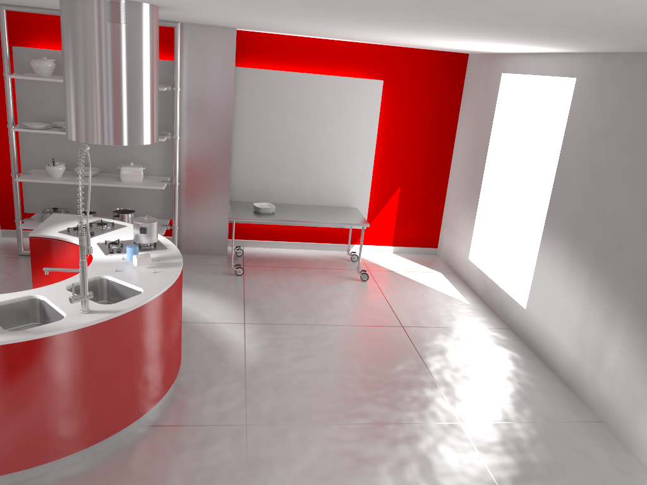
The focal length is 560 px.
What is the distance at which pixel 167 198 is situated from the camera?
21.6 ft

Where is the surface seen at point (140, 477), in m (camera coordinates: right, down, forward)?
(-1.04, 1.33, 3.18)

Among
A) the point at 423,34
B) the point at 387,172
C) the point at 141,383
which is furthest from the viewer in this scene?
the point at 387,172

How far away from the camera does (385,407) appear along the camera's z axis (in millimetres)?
4057

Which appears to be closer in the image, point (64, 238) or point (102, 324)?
point (102, 324)

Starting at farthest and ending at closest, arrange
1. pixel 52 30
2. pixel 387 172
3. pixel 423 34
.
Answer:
pixel 387 172, pixel 52 30, pixel 423 34

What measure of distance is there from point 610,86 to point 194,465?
155 inches

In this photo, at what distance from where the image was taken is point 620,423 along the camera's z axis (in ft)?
12.9

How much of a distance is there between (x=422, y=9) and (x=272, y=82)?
12.9 ft

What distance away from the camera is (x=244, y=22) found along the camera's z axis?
485cm

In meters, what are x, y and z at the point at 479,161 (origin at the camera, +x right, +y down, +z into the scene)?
(1.78, -0.92, 6.40)

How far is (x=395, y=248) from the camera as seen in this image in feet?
24.6

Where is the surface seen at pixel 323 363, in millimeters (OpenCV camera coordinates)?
(3, 988, 4575)

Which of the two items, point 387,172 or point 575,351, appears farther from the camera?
point 387,172

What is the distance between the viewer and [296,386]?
4.21 meters

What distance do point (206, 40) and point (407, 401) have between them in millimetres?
4273

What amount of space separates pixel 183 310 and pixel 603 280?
360cm

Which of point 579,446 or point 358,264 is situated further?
point 358,264

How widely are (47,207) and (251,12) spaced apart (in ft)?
12.9

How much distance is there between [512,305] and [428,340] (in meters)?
1.01

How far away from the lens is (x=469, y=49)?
5835mm

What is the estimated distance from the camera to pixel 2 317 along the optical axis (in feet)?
10.5

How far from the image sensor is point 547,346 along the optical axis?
16.0 feet
